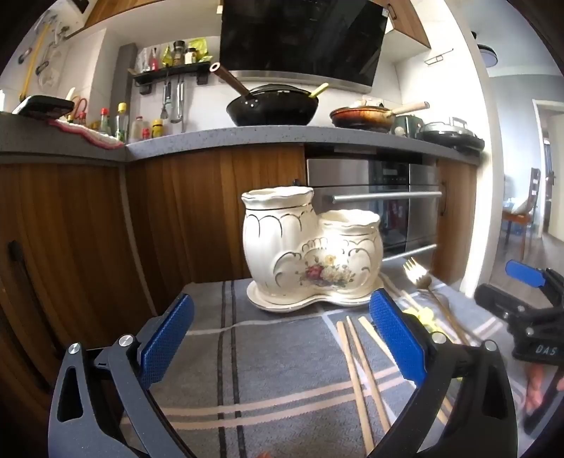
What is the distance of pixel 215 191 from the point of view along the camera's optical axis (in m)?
0.497

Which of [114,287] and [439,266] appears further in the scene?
[439,266]

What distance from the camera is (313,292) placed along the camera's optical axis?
0.263m

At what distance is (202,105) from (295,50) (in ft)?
1.813

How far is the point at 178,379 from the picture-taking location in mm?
156

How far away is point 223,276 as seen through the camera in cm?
55.6

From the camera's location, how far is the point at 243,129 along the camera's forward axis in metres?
0.453

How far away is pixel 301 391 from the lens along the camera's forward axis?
151 millimetres

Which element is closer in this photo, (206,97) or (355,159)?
(355,159)

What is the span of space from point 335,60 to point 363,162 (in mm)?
789

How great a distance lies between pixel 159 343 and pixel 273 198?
175mm

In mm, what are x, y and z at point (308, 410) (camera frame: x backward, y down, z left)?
(-130, 143, -21)

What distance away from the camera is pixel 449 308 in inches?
8.58

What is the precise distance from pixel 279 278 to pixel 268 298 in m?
0.042

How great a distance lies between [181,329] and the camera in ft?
0.284

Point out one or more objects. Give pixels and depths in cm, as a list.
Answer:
- striped grey cloth (282,388): 15.6 cm
- cream double-pot holder (310,253): 23.5 cm

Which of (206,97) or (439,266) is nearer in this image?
(439,266)

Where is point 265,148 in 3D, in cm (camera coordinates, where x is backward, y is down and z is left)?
(-50.3, -20.7, 4.1)
